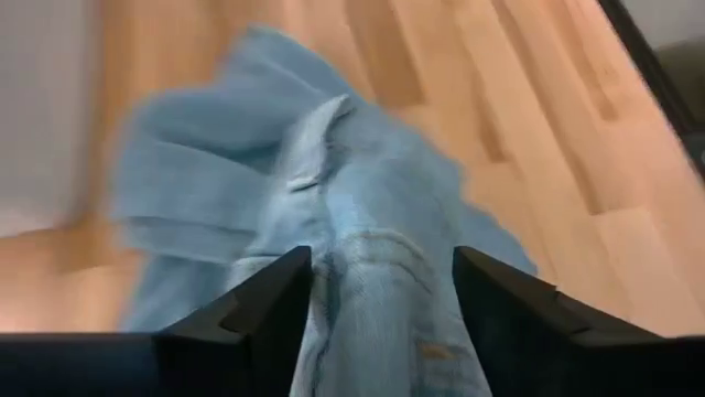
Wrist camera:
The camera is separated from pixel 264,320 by 6.4 cm.
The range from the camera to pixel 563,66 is 31.6 cm.
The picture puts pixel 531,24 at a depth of 33.2 cm.
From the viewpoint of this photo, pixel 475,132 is 29.7 cm away.
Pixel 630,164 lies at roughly 28.7 cm from the camera.
